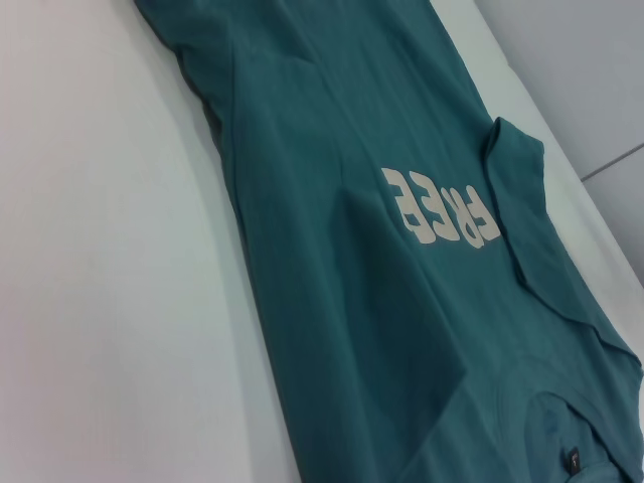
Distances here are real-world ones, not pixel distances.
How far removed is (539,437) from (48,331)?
0.948ft

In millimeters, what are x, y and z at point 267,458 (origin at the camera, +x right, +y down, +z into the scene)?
(-16, 70, 201)

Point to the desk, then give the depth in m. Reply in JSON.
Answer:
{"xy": [102, 253], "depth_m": 0.194}

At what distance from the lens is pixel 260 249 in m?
0.240

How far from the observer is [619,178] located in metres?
0.904

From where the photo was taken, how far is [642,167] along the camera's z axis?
2.904ft

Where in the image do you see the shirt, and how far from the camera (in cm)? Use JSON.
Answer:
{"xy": [403, 262], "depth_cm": 27.9}

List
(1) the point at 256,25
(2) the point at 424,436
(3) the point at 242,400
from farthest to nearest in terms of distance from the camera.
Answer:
(1) the point at 256,25 > (2) the point at 424,436 > (3) the point at 242,400

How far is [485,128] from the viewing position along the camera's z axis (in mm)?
567

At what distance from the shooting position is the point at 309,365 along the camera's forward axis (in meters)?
0.220

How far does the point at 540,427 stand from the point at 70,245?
0.957 ft

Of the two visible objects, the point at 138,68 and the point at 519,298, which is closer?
the point at 138,68

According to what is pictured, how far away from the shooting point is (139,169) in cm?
22.5

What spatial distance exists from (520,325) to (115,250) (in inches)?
12.20

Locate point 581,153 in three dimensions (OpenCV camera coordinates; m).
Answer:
(0.401, -0.140, 0.934)

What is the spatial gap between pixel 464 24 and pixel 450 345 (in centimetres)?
70.1

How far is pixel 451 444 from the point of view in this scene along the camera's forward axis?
27.6cm

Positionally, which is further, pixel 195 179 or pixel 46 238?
pixel 195 179

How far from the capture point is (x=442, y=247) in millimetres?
392
